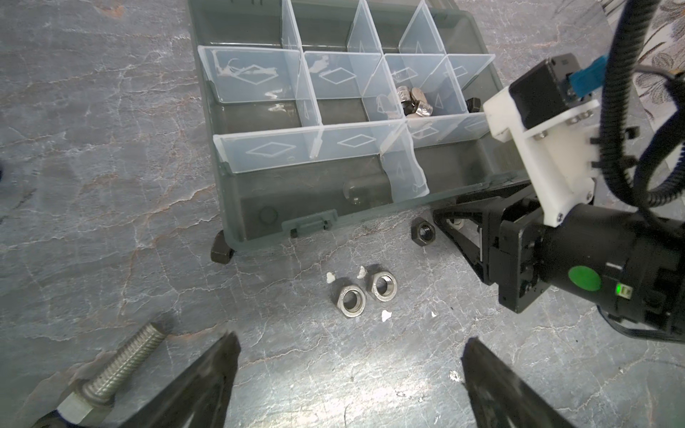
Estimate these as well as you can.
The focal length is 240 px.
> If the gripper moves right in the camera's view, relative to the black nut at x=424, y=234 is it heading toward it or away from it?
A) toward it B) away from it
A
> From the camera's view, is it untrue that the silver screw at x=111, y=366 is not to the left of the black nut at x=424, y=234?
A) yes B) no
A
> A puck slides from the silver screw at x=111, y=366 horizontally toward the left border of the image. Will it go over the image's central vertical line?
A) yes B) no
B
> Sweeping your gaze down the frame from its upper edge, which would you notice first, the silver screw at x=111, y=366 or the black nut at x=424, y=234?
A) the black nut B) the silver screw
A
